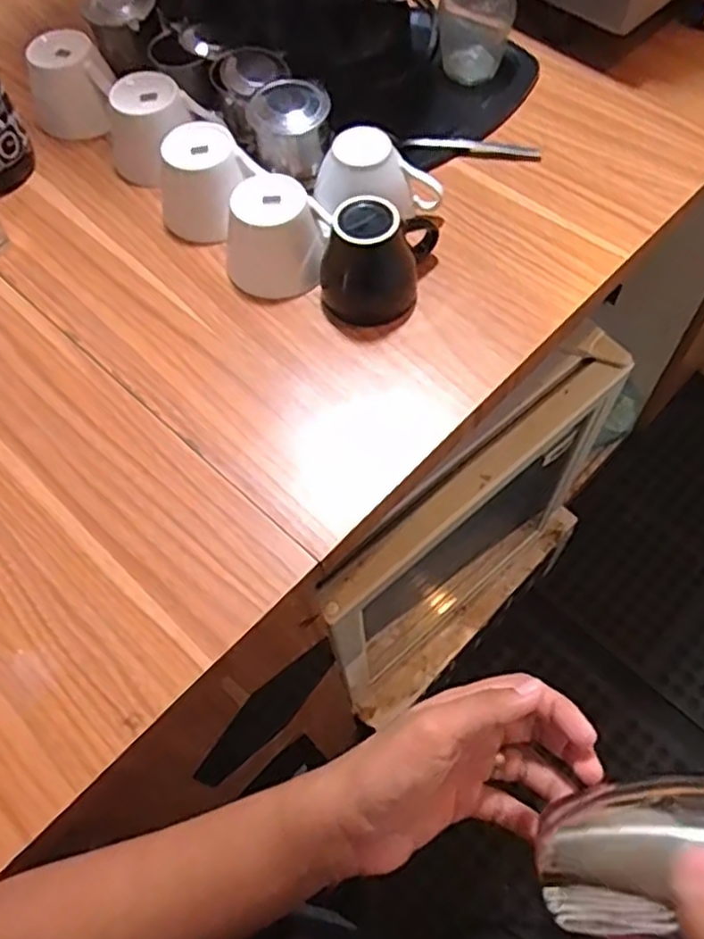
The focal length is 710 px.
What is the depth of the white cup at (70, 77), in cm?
69.6
